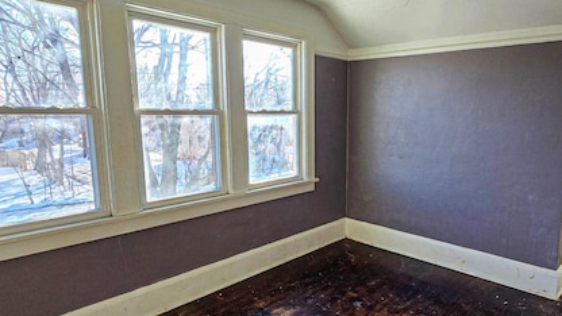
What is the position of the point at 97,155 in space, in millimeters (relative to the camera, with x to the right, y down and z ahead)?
(-1119, -5, 2547)

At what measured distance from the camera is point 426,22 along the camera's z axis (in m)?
3.12

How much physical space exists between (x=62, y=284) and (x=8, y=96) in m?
1.13

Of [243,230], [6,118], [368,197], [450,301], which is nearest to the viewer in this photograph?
[6,118]

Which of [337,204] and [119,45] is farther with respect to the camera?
[337,204]

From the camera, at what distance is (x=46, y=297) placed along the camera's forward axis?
242 cm

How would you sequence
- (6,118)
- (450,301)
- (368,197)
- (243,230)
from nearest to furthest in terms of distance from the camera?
(6,118)
(450,301)
(243,230)
(368,197)

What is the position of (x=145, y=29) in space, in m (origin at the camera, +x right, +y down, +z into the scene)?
(-0.89, -0.86, 2.73)

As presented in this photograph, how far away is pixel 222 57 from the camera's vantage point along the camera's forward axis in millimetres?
3046

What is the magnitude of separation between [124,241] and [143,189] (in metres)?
0.36

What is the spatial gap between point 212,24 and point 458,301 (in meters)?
2.88

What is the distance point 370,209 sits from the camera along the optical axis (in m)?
4.04

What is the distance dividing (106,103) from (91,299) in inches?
49.4

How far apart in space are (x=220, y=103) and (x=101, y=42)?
889 millimetres

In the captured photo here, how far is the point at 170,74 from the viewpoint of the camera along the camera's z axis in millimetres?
2855

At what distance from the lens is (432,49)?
3.33m

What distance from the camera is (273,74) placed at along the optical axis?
11.4 feet

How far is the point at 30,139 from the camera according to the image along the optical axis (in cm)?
237

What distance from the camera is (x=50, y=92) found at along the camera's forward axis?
240 centimetres

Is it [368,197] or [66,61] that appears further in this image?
[368,197]

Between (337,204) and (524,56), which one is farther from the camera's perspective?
(337,204)

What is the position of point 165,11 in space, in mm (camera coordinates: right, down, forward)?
(-753, -987, 2722)

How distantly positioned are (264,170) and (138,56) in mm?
1387
